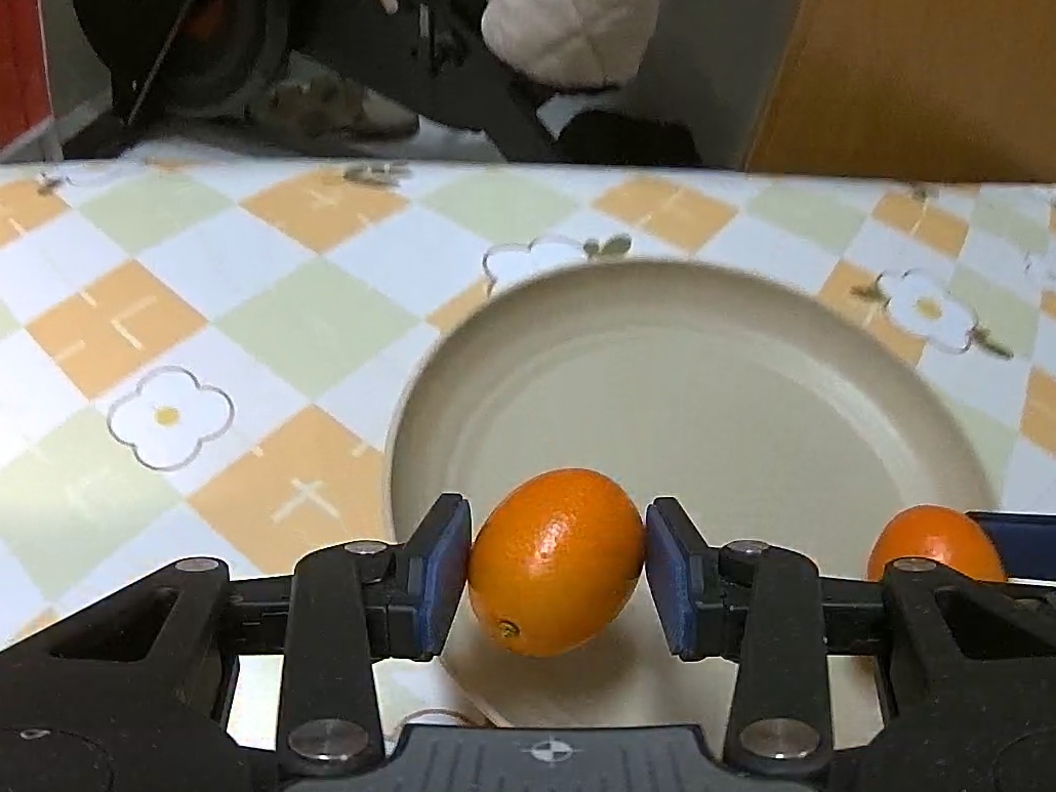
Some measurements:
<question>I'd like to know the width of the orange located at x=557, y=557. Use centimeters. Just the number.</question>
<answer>3.9</answer>
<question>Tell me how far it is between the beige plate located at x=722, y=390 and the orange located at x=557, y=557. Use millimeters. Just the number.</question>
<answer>142</answer>
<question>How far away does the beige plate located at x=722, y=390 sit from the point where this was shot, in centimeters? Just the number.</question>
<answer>26.8</answer>
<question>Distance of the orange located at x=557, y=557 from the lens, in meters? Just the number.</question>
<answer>0.141</answer>
